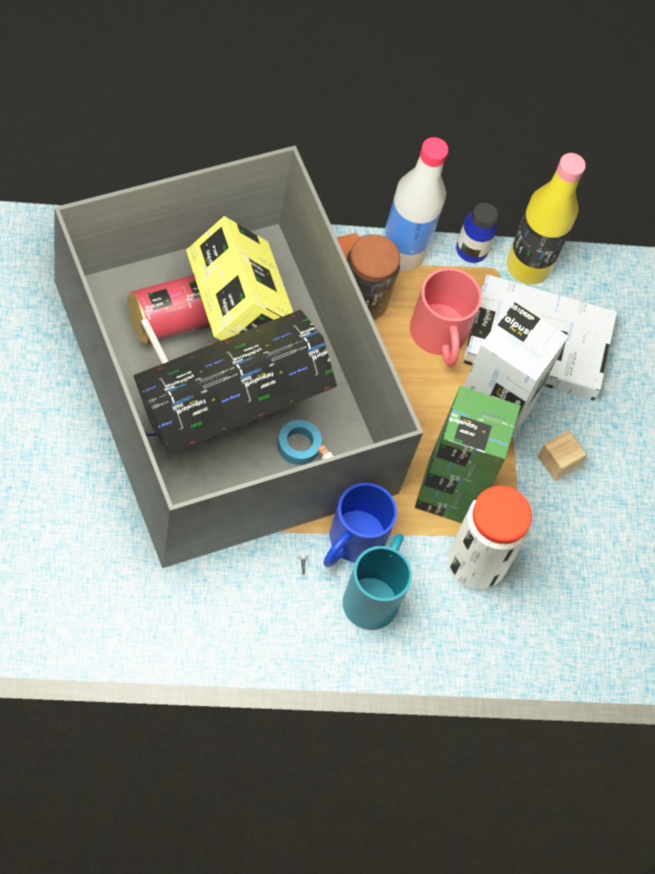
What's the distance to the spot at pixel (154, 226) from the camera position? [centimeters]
229

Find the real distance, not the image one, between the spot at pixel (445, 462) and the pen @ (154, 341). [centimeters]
38

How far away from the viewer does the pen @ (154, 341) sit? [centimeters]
223

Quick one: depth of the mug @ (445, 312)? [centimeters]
238

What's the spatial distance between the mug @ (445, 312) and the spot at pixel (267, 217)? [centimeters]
25

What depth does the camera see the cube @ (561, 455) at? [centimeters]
227

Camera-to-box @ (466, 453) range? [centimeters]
210

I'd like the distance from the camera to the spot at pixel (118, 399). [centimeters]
213

